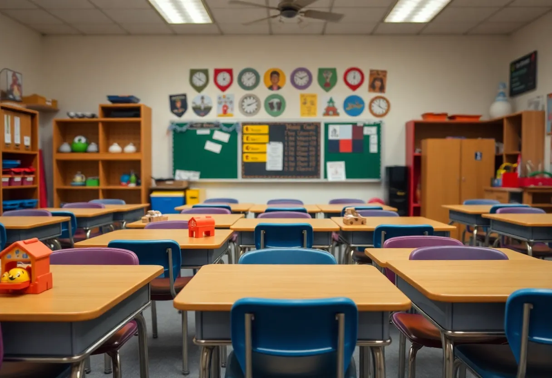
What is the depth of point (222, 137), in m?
6.652
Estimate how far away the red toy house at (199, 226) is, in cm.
257.8
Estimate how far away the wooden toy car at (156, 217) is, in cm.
336.3
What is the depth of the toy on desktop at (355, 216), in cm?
313.3
